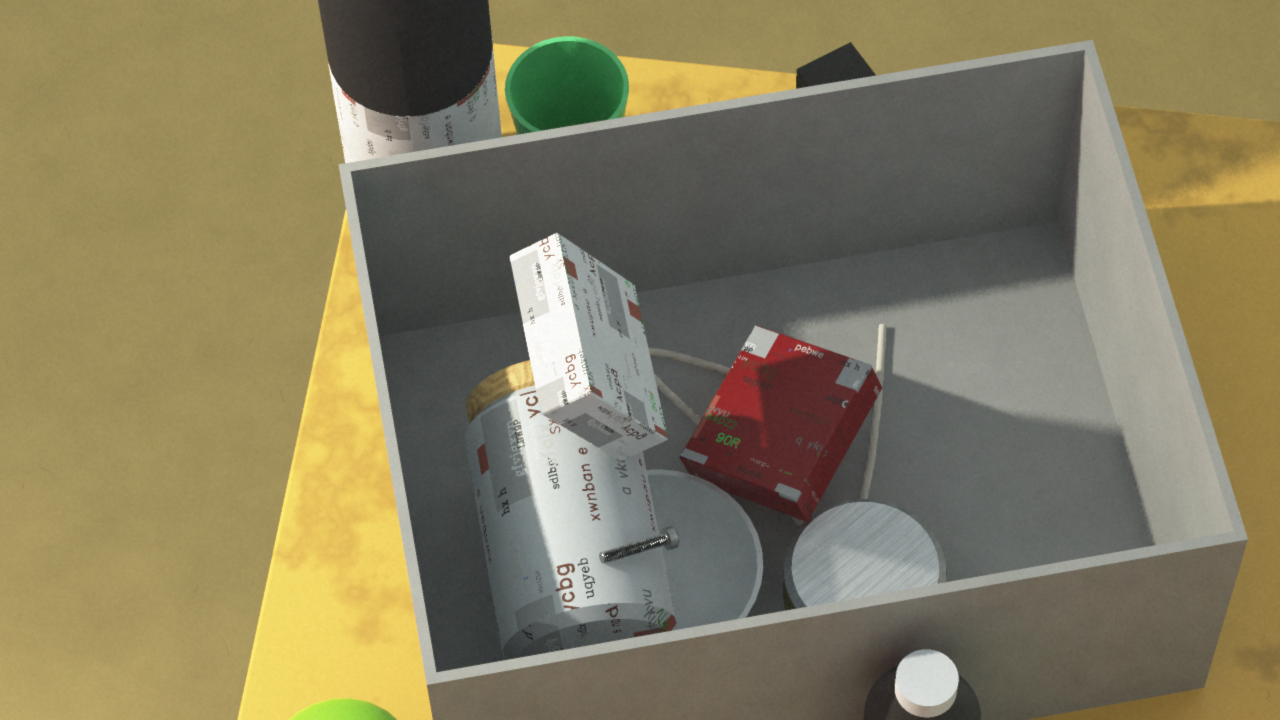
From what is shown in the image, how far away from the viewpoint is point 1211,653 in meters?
1.745

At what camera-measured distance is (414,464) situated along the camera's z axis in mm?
1854

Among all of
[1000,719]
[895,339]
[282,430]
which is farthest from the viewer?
[282,430]

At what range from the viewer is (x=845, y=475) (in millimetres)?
1846

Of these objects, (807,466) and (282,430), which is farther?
(282,430)

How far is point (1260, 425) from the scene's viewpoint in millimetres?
1860

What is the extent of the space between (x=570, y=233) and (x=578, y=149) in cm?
8.0

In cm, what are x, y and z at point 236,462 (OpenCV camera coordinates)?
(-30.6, 7.8, 258.0)

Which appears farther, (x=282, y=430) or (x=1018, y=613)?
(x=282, y=430)

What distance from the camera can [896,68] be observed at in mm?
2751

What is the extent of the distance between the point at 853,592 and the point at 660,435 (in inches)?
5.64

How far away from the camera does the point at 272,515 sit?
255.7cm

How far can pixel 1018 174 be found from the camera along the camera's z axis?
1874 mm

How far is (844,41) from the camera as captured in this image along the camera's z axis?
2.766 meters

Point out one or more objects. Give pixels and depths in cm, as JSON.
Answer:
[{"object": "jar", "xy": [559, 526], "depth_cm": 169.6}, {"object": "bolt", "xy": [643, 545], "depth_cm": 169.4}]

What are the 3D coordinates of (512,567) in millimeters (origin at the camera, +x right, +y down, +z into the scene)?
(-64, 104, 1702)

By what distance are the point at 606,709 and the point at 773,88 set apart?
0.464 meters

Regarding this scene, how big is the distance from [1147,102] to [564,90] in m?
0.919
